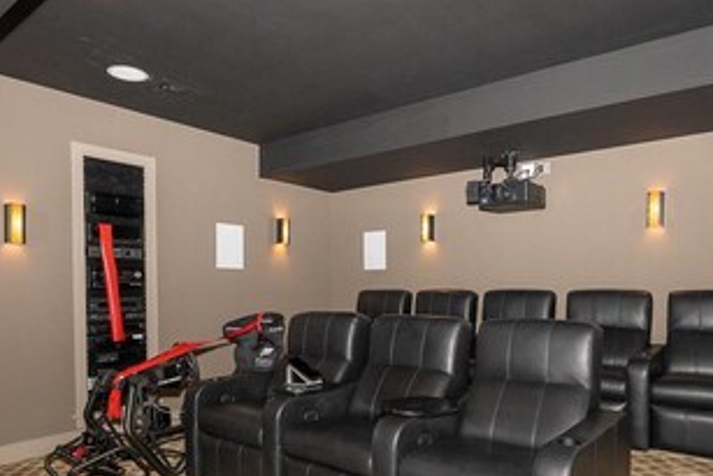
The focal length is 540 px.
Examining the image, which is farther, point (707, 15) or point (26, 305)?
point (26, 305)

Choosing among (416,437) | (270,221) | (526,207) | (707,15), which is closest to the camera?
(416,437)

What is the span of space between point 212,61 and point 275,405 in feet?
8.38

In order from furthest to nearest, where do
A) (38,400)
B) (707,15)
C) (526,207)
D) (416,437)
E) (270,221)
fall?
(270,221) > (526,207) > (38,400) > (707,15) > (416,437)

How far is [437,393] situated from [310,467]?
867 millimetres

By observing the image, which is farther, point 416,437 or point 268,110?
point 268,110

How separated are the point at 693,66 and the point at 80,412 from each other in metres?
5.45

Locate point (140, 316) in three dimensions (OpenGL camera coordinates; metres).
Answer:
(-2.05, -0.81, -5.21)

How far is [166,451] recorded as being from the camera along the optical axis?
4265 mm

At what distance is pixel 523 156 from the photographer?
219 inches

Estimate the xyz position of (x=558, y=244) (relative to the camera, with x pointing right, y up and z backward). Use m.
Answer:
(2.18, -0.12, -5.68)

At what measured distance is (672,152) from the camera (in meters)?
5.03

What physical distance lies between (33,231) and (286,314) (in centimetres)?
295

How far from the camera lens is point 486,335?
299 cm

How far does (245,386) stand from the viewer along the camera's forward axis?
399 cm

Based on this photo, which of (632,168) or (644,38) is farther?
(632,168)

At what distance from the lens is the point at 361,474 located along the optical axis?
2.72 meters

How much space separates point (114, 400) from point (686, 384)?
4.03m

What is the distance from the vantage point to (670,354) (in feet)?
12.9

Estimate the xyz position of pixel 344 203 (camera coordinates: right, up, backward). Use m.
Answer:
(-0.12, 0.40, -7.39)

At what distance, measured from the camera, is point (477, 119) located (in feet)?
15.3

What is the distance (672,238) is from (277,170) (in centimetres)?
417

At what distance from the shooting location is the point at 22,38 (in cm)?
392
